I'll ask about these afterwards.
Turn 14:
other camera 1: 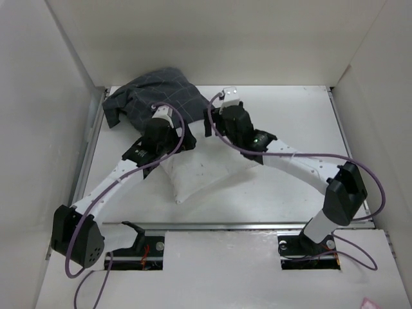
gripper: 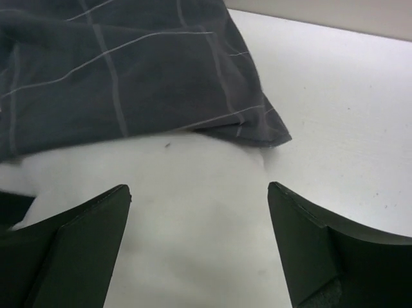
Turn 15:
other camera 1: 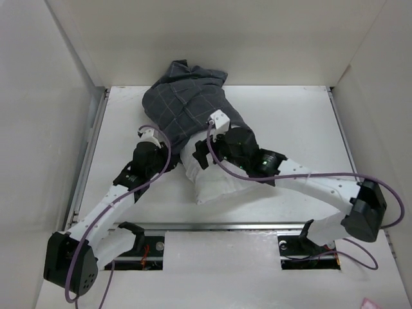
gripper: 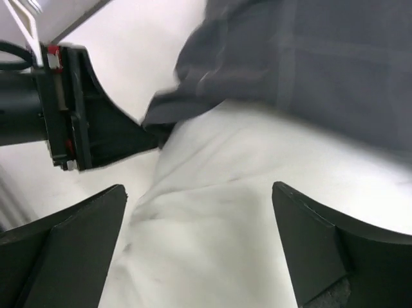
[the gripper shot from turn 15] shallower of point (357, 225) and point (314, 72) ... Point (357, 225).
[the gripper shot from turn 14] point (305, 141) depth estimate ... 38.4 centimeters.
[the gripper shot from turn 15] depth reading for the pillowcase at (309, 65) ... 20.2 centimeters.
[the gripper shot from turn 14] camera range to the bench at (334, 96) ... 40.5 centimeters.
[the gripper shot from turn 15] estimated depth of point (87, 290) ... 10.1 centimeters.
